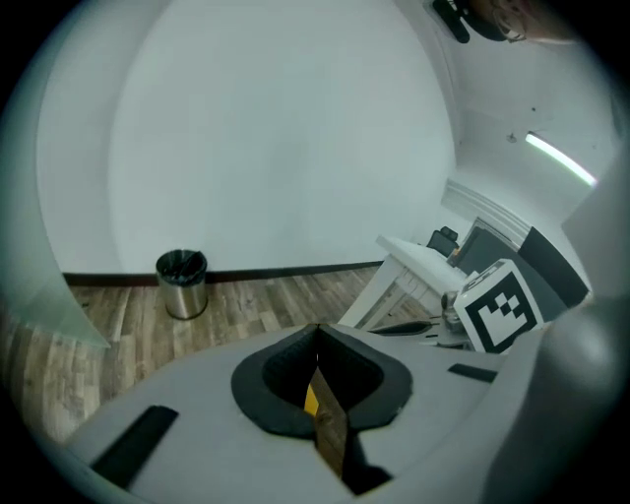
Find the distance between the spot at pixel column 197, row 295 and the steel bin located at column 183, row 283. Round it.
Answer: 14 centimetres
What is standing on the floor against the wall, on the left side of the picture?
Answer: It is a small round trash can.
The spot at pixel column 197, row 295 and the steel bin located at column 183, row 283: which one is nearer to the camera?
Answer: The steel bin located at column 183, row 283
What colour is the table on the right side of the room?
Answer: The table is white.
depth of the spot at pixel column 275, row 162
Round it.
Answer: 71 centimetres
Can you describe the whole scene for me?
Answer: This is a wide, fisheye view of an indoor room with pale walls and a wood-look floor. A gripper with dark fingers fills the lower part of the view, and a bin stands by the wall. On the right there is a table, a cube with a square black-and-white marker, and a bright ceiling light.
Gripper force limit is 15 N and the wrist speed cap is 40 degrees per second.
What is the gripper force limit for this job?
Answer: 15 N
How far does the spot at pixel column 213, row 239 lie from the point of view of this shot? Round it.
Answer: 75 centimetres
